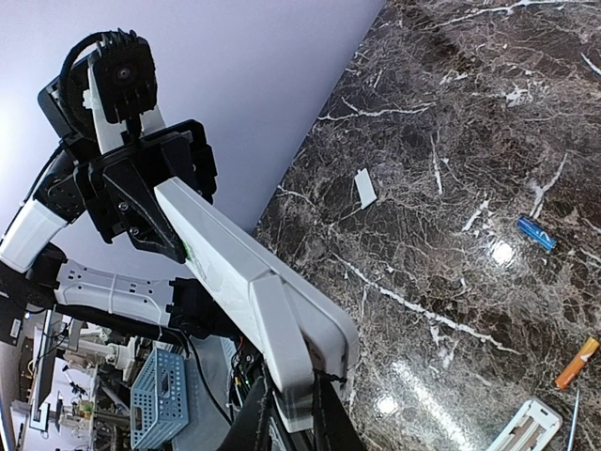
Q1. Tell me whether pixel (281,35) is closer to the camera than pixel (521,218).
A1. nope

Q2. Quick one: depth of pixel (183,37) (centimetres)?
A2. about 51cm

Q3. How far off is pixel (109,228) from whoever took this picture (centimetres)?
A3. about 21cm

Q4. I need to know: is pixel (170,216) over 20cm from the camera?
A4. nope

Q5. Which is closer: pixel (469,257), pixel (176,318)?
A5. pixel (469,257)

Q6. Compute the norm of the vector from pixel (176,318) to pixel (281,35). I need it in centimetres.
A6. about 56cm

